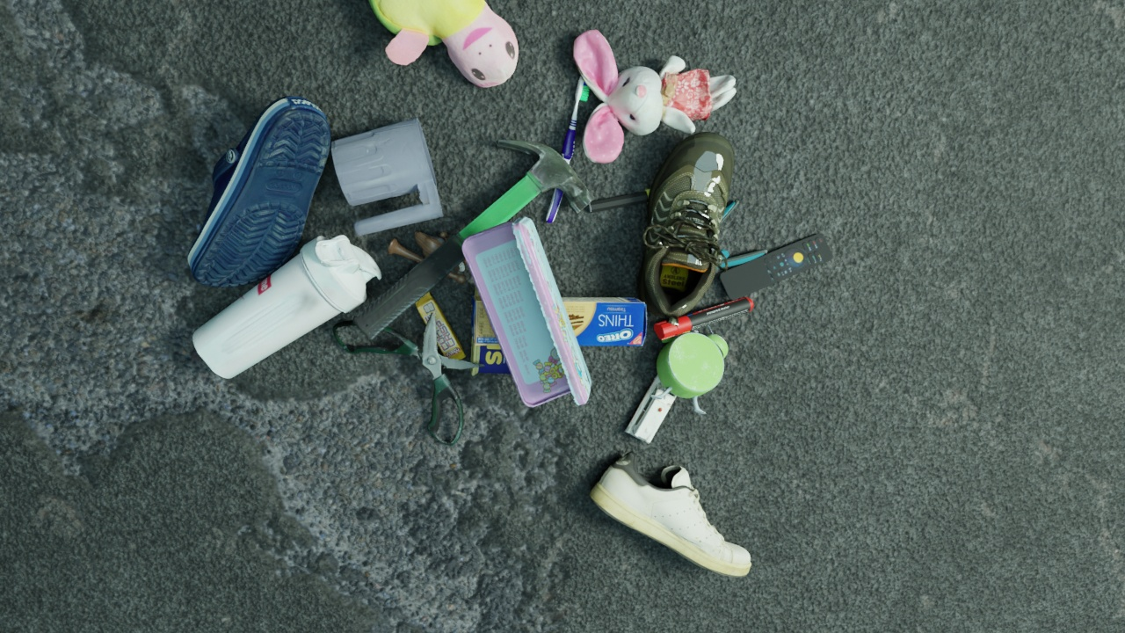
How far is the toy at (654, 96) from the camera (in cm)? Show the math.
Edge pixels: (582, 79), (736, 80)
Physical span across the view ≈ 18.6 cm
Span in the image = √((736 − 582)² + (80 − 79)²) = 154 px
Focal length ≈ 810 px
Depth = focal length × physical span / span in the image = 810 × 18.6 / 154 = 97.8 cm
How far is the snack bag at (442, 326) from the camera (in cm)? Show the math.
Edge pixels: (423, 296), (459, 359)
Physical span across the view ≈ 9.3 cm
Span in the image = √((459 − 423)² + (359 − 296)²) = 73 px
Depth = focal length × physical span / span in the image = 810 × 9.3 / 73 = 103.2 cm
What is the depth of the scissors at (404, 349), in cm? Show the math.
Edge pixels: (339, 321), (459, 439)
Physical span across the view ≈ 21.2 cm
Span in the image = √((459 − 339)² + (439 − 321)²) = 168 px
Depth = focal length × physical span / span in the image = 810 × 21.2 / 168 = 102.2 cm
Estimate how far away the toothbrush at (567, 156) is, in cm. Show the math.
Edge pixels: (584, 83), (550, 224)
Physical span across the view ≈ 18.0 cm
Span in the image = √((584 − 550)² + (224 − 83)²) = 145 px
Depth = focal length × physical span / span in the image = 810 × 18.0 / 145 = 100.6 cm
